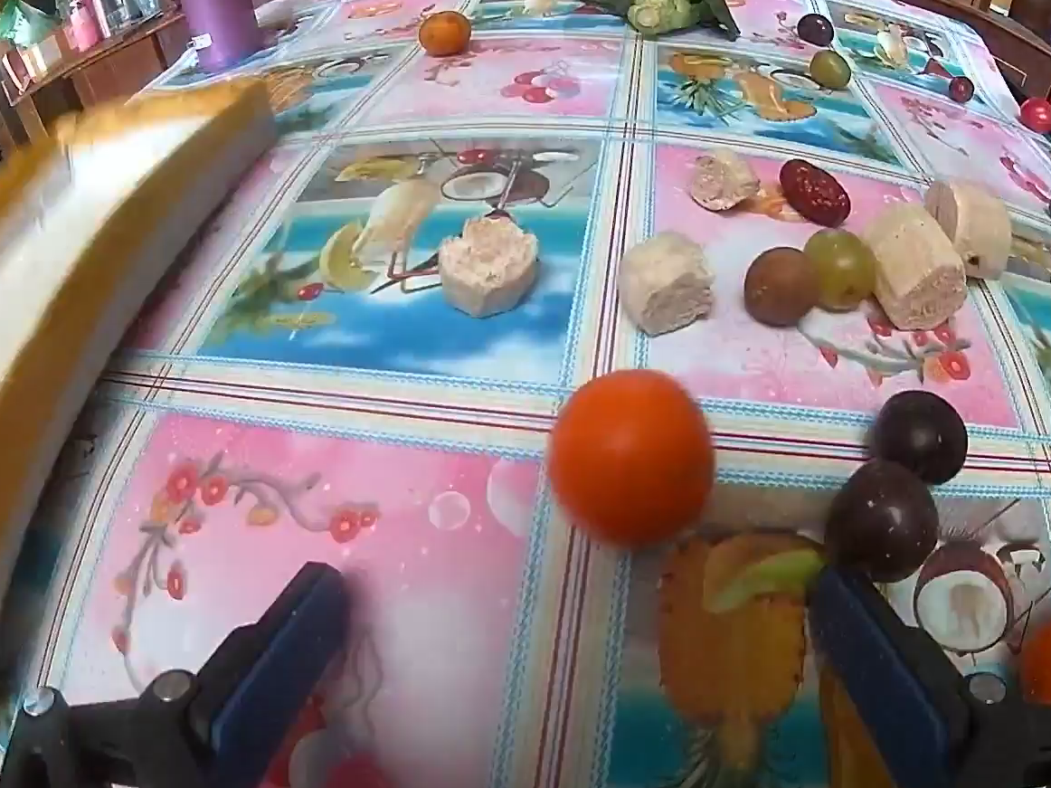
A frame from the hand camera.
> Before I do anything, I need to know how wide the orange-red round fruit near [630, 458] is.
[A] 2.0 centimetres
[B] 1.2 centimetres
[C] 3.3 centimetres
[C]
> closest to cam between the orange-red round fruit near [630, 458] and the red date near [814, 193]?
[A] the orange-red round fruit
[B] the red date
[A]
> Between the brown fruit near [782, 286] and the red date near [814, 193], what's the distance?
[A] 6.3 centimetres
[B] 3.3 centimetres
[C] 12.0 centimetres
[A]
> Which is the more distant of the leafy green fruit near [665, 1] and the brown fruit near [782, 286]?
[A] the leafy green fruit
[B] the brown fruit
[A]
